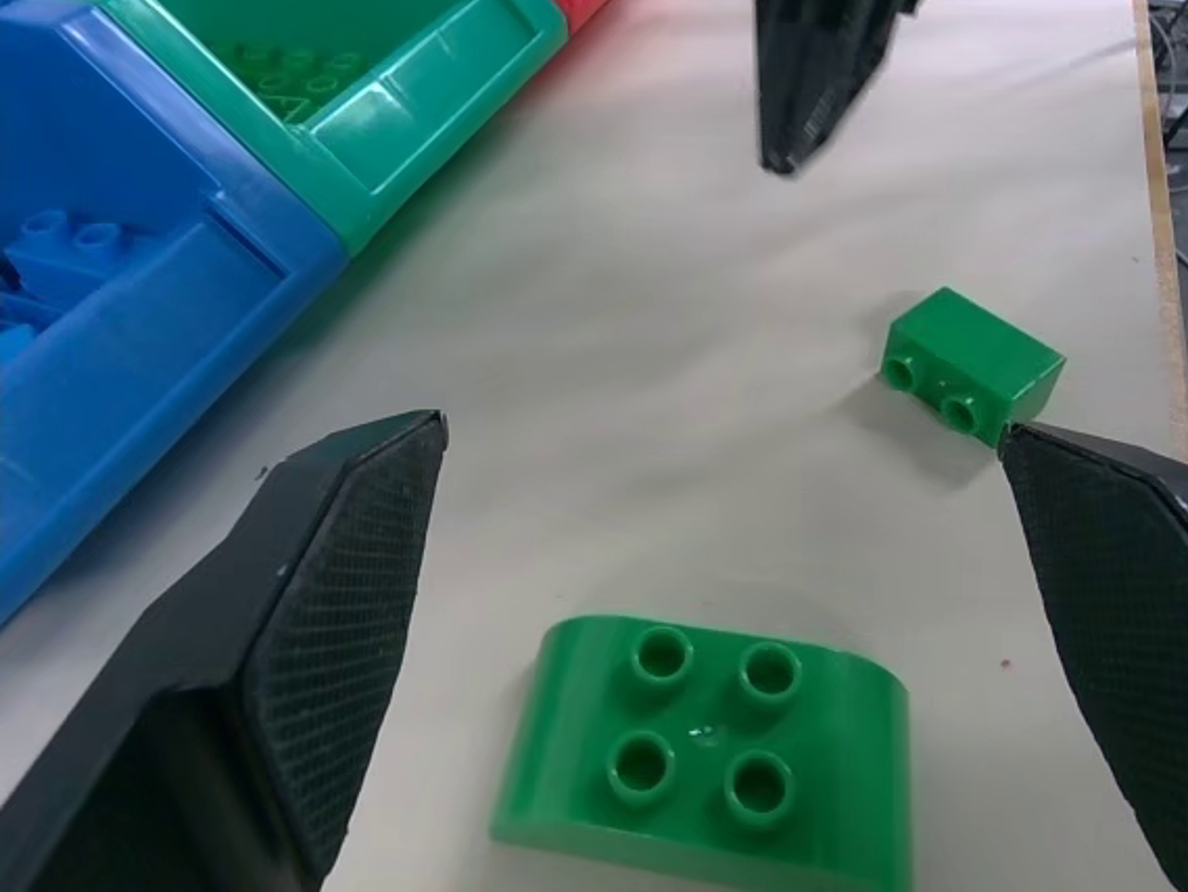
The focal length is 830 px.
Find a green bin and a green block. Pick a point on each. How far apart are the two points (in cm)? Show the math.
Green bin: pixel (303, 55), depth ~ 28.6 cm
Green block: pixel (721, 757), depth ~ 11.2 cm
Offset in the image plane ~ 21.5 cm
Depth offset = 28.6 - 11.2 = 17.4 cm
Straight-line distance = sqrt(offset in the image plane**2 + depth offset**2) = sqrt(21.5**2 + 17.4**2) = 27.7 cm
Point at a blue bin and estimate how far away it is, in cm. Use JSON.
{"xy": [159, 255], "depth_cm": 15.6}
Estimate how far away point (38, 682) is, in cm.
14.9
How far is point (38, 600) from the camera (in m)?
0.16
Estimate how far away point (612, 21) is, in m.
0.33
